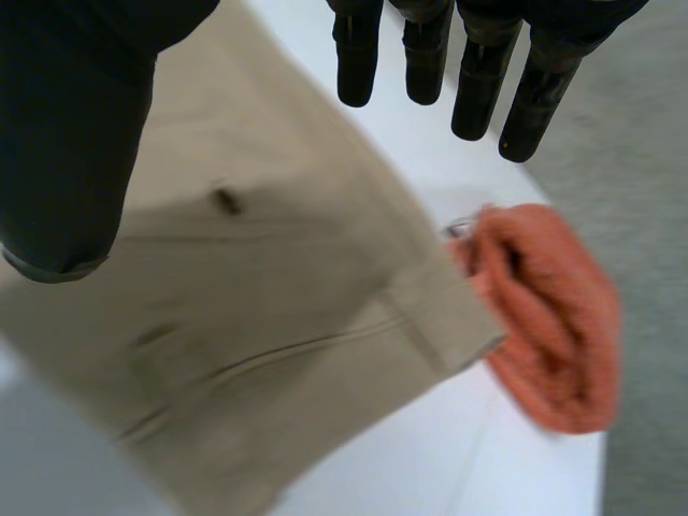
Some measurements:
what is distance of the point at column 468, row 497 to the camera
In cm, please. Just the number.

26.9

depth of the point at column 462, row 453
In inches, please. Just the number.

11.2

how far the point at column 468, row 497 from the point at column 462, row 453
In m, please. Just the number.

0.026

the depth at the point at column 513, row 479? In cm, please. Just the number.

30.2

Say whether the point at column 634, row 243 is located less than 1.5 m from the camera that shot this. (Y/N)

Y

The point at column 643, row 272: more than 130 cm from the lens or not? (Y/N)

N

